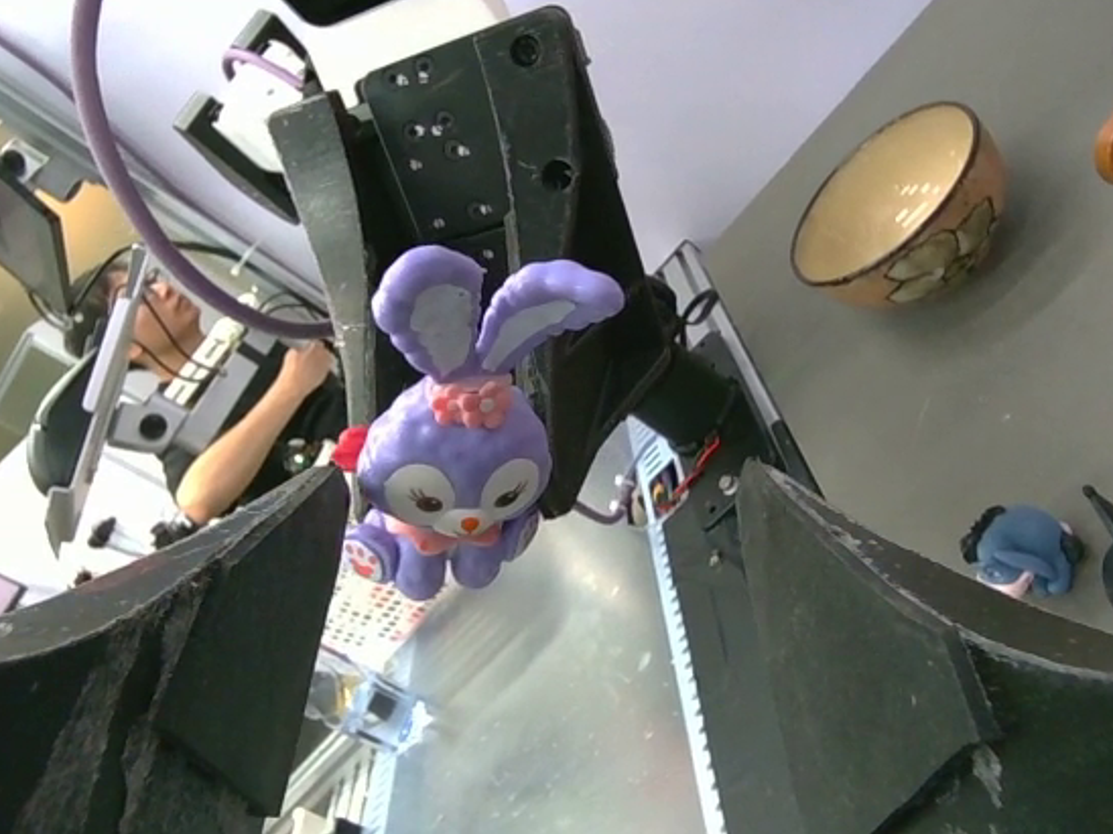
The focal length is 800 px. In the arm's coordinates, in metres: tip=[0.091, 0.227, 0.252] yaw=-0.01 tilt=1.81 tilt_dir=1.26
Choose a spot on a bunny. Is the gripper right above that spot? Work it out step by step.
Bunny: pixel (451, 465)
Where the gripper would land: (542, 478)
Error right in the image ≈ -0.004 m
Error up in the image ≈ -0.007 m
Image right, in the arm's axes = (cos(yaw), sin(yaw)) = (cos(-0.01), sin(-0.01)) = (1.000, -0.010)
Image up, in the arm's axes = (-sin(yaw), cos(yaw)) = (0.010, 1.000)
Move = error right * image right + error up * image up = -0.004 * (1.000, -0.010) + (-0.007) * (0.010, 1.000) = (-0.004, -0.007) m
Goal = tip + move = (0.091, 0.227) + (-0.004, -0.007) = (0.087, 0.220) m
Length of the move = sqrt((-0.004)^2 + (-0.007)^2) = 0.008 m
Lined up (within 0.02 m)? 0.008 < 0.02, so yes
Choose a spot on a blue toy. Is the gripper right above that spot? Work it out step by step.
Blue toy: pixel (1020, 546)
Where the gripper would land: (542, 478)
Error right in the image ≈ 0.026 m
Error up in the image ≈ 0.115 m, after correcting for the viewing angle (in raw pixels, the point is below the landing spot)
Image right, in the arm's axes = (cos(yaw), sin(yaw)) = (cos(-0.01), sin(-0.01)) = (1.000, -0.010)
Image up, in the arm's axes = (-sin(yaw), cos(yaw)) = (0.010, 1.000)
Move = error right * image right + error up * image up = 0.026 * (1.000, -0.010) + 0.115 * (0.010, 1.000) = (0.027, 0.115) m
Goal = tip + move = (0.091, 0.227) + (0.027, 0.115) = (0.118, 0.342) m
Length of the move = sqrt(0.027^2 + 0.115^2) = 0.118 m
Lined up (within 0.02 m)? 0.118 >= 0.02, so no
